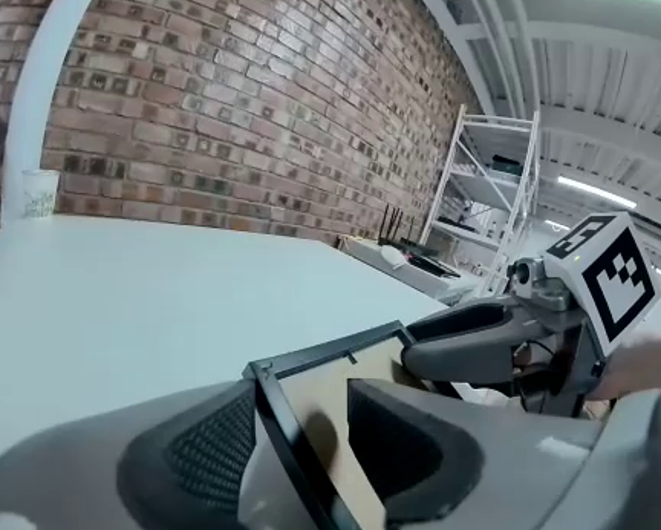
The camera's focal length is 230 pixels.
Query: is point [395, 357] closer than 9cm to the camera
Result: no
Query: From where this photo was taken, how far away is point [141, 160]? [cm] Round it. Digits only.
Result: 52
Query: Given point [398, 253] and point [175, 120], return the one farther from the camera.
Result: point [398, 253]
